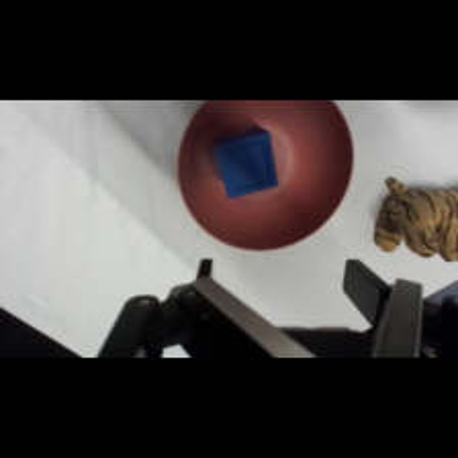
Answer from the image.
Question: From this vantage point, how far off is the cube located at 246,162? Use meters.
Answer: Depth: 0.276m.

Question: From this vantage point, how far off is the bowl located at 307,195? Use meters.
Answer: Depth: 0.296m.

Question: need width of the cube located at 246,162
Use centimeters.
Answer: Around 6.1cm, I'd say.

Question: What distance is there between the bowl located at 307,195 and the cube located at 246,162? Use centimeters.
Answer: 8.4cm

